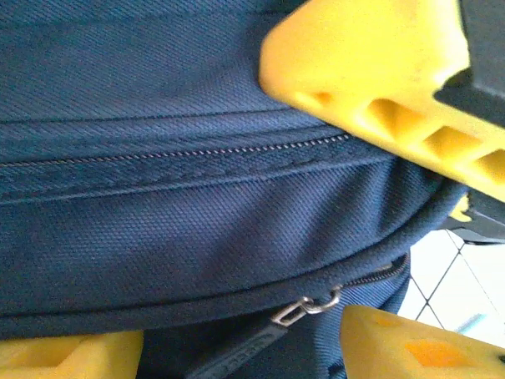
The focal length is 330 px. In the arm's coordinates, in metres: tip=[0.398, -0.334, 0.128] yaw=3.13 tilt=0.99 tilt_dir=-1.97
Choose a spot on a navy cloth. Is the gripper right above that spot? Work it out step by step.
Navy cloth: at (180, 214)
Spot straight below the gripper: (241, 320)
Offset right in the image ≈ -0.026 m
Offset up in the image ≈ 0.021 m
Image right, in the arm's axes = (cos(yaw), sin(yaw)) = (cos(3.13), sin(3.13)) = (-1.000, 0.012)
Image up, in the arm's axes = (-sin(yaw), cos(yaw)) = (-0.012, -1.000)
Move = offset right × image right + offset up × image up = -0.026 × (-1.000, 0.012) + 0.021 × (-0.012, -1.000) = (0.026, -0.021) m
Goal = tip + move = (0.398, -0.334) + (0.026, -0.021) = (0.424, -0.355) m
Distance to move = √(0.026² + (-0.021)²) = 0.033 m
Lined up (within 0.02 m)? 0.033 ≥ 0.02, so no
